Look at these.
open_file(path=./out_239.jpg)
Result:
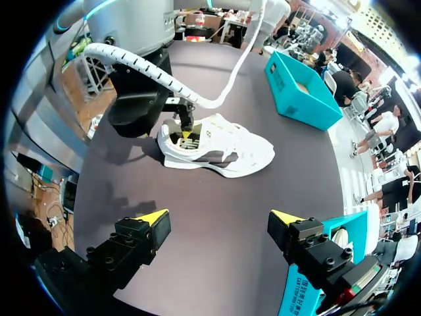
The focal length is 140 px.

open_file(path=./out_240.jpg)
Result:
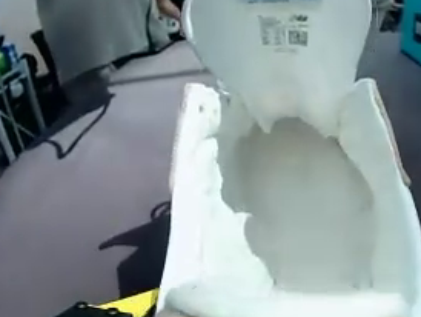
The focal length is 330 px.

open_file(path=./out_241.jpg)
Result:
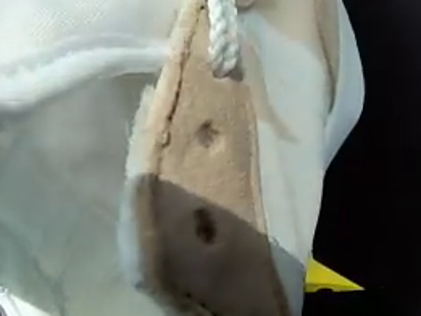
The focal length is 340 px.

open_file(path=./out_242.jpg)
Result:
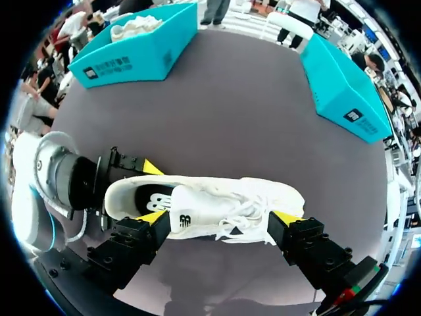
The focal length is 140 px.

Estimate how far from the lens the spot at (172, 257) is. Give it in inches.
8.0
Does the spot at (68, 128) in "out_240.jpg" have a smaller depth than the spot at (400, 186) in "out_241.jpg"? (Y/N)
N
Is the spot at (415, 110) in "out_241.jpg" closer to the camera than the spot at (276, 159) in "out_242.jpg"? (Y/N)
Y
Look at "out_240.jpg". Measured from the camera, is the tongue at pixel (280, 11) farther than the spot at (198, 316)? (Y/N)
Y
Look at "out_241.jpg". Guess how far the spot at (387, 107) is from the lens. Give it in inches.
6.3
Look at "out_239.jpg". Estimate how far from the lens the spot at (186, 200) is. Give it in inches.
12.1
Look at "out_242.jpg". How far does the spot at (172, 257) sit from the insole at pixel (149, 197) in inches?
5.0
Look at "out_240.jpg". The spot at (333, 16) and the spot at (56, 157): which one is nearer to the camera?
spot at (333, 16)
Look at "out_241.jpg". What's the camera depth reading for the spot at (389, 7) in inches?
6.2
